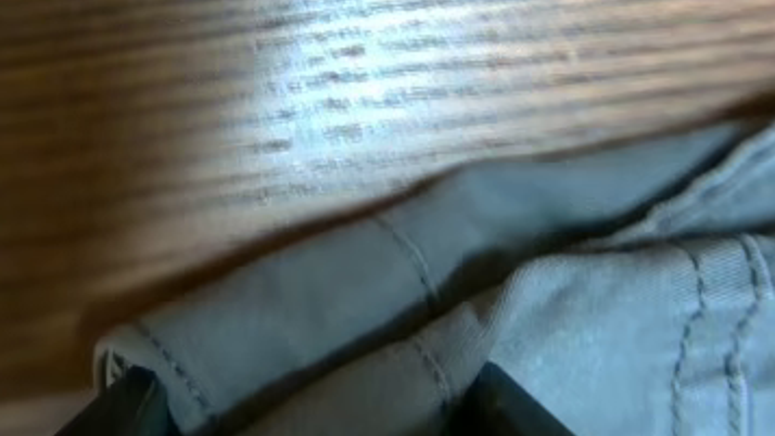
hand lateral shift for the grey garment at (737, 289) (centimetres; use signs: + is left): -6.6
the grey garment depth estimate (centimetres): 11.0
